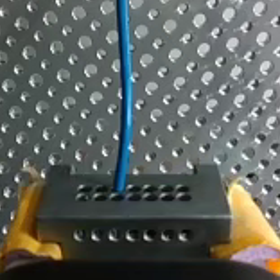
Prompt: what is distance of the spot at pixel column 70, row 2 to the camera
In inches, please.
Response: 14.2in

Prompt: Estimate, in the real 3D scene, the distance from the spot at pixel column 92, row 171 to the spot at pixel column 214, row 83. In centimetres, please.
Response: 11.0cm

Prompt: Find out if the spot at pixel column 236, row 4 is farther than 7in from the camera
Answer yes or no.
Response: Yes

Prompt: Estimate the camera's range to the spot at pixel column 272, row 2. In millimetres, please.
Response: 360mm

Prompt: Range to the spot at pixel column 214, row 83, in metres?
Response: 0.378m

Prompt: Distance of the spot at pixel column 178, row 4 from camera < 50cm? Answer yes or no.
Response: Yes

